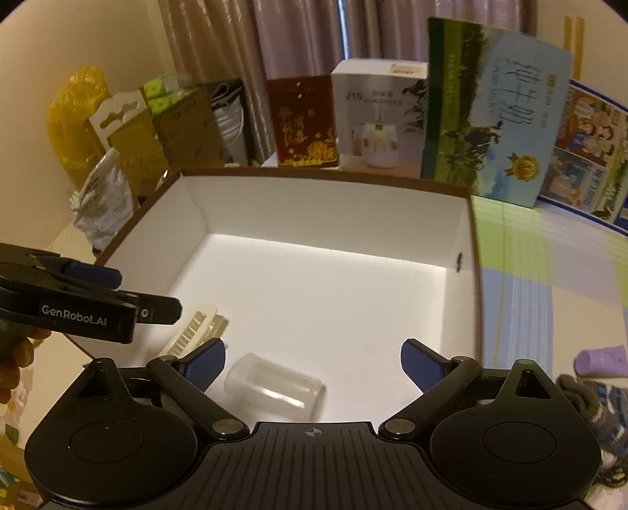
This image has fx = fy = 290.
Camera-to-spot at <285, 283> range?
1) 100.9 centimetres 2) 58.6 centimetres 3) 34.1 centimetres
3
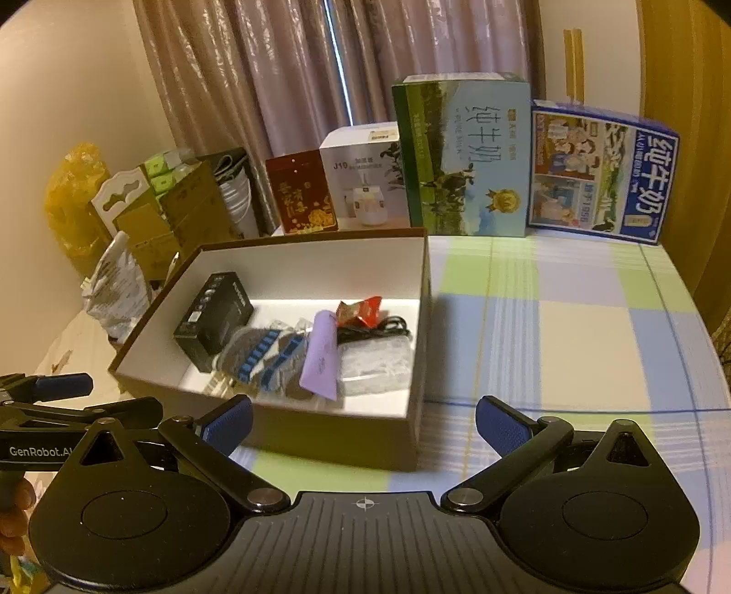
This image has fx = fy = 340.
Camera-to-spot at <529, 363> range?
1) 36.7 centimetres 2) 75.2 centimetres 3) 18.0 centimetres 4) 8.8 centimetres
1
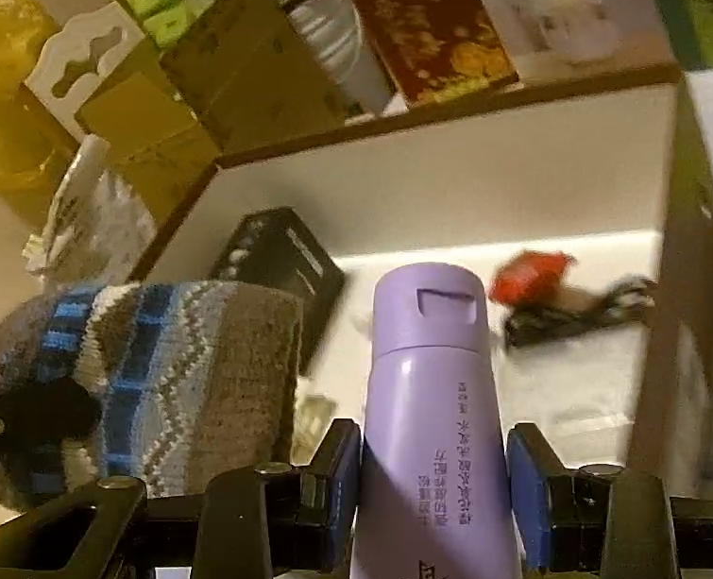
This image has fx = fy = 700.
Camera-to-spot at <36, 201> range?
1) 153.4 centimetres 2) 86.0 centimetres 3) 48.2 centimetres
1
